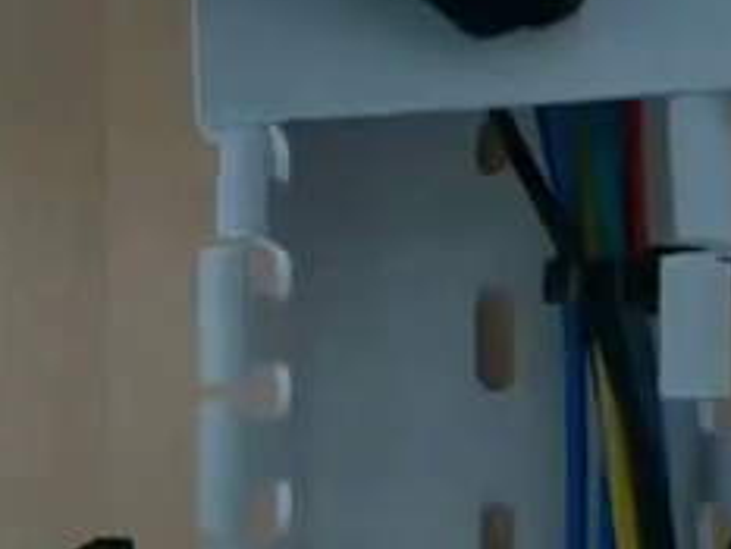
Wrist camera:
How far does the camera sit from the spot at (x=378, y=51)?
Somewhere near 3.6 inches.
I'd like the distance from the camera to the spot at (x=484, y=1).
Maybe 3.3 inches.
Measured from the camera, is the spot at (x=265, y=20) farther than the spot at (x=418, y=538)? Answer yes or no.
no
dist the spot at (x=378, y=51) to the spot at (x=484, y=1)?
They're about 0.4 inches apart.
Check whether the distance from the camera to the spot at (x=83, y=221) is below 8.3 inches. Answer yes or no.
yes
